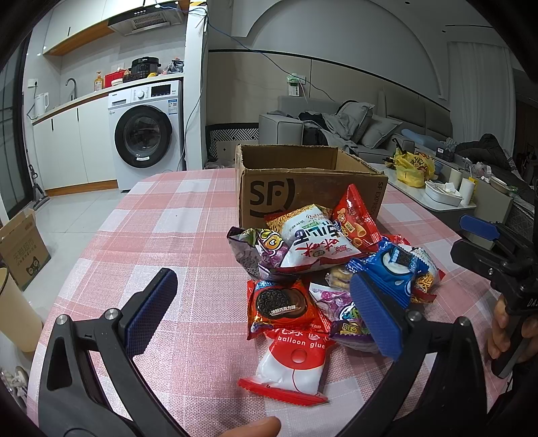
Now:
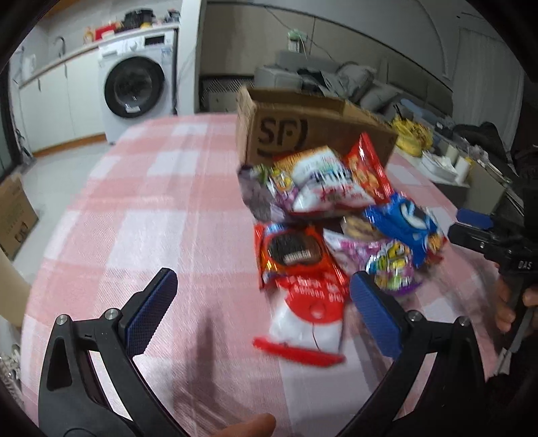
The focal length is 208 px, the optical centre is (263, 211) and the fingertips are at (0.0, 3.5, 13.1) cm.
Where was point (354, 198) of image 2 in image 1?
[339, 251]
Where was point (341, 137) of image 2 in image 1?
[329, 191]
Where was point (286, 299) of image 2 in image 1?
[270, 347]
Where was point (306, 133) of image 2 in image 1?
[294, 192]
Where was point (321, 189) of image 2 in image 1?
[305, 246]
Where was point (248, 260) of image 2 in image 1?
[241, 311]
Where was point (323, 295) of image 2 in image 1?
[305, 344]
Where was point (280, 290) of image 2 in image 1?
[267, 339]
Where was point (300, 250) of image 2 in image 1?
[286, 303]
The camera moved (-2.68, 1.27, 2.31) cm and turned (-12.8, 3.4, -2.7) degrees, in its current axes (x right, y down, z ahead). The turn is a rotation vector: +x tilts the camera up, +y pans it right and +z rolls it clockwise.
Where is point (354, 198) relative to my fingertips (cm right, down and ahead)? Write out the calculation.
Match in image 1: (339, 251)
Lens distortion: too large to triangulate
Estimated depth: about 20.5 cm
Right of the camera: about 9.7 cm
Down from the camera: about -1.4 cm
From the fingertips = (right, down, depth) - fingertips = (9.7, -1.4, 20.5) - (0.0, 3.5, 13.1) = (9.7, -4.9, 7.4) cm
If I closed now, would that point be between the fingertips? no
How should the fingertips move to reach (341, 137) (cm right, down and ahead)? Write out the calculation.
Match in image 1: (329, 191)
Lens distortion: too large to triangulate
Estimated depth: about 26.3 cm
Right of the camera: about 11.0 cm
Down from the camera: about -10.3 cm
From the fingertips = (right, down, depth) - fingertips = (11.0, -10.3, 26.3) - (0.0, 3.5, 13.1) = (11.0, -13.8, 13.2) cm
If I closed now, would that point be between the fingertips? no
